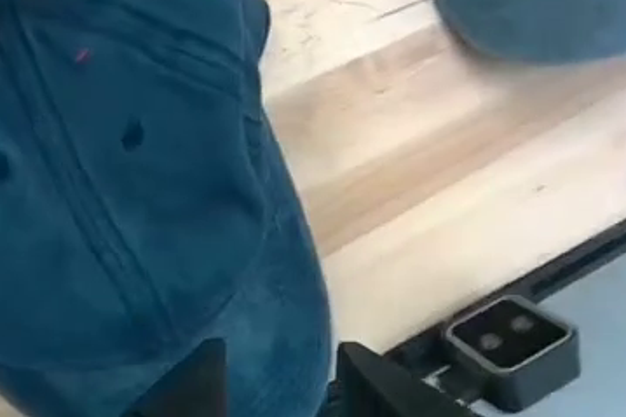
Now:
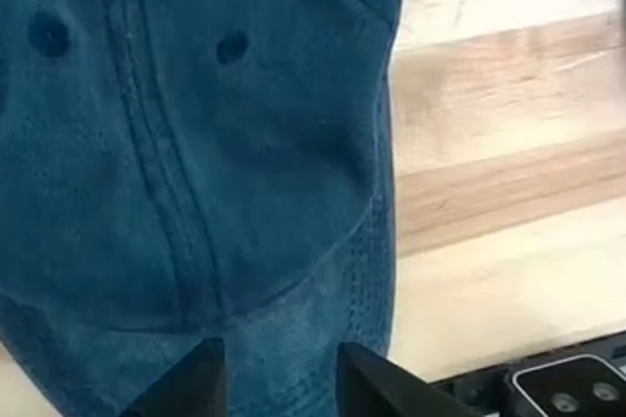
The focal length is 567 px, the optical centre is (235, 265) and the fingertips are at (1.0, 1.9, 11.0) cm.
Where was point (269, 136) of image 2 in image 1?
[177, 196]
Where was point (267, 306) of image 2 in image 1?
[211, 322]
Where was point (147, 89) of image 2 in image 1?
[79, 182]
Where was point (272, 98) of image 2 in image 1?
[172, 168]
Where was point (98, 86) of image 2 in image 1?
[40, 191]
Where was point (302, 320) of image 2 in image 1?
[244, 326]
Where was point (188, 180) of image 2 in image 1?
[125, 243]
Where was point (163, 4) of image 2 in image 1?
[74, 115]
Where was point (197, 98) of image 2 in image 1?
[116, 181]
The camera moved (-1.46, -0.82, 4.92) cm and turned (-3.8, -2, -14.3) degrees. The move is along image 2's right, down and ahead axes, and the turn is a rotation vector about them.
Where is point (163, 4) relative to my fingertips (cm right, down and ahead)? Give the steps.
Same point in image 1: (74, 115)
Lens distortion: small
With the camera's turn undone = (74, 115) rotated by (3.8, 2, 14.3) degrees = (139, 42)
Shift in y = 42 − 4 = 38 px
Pixels from centre = 42 − 265 = -223 px
Depth = (focal length × move down − pixels from centre × move ahead) ÷ shift = (567 × (-0.82) − (-223) × 4.92) ÷ 38 = (-464.94 − (-1097.16)) ÷ 38 = 632.22 ÷ 38 = 16.6 cm
Right of the camera = (x − centre x) × depth ÷ focal length = (163 − 235) × 16.6 ÷ 567 = -2.1 cm
Down from the camera = (y − centre y) × depth ÷ focal length = (4 − 265) × 16.6 ÷ 567 = -7.6 cm
From the fingertips = (right, down, depth) − fingertips = (-2.1, -7.6, 16.6) − (1.0, 1.9, 11.0) = (-3.1, -9.5, 5.6) cm
If I closed now, would that point be between the fingertips? no
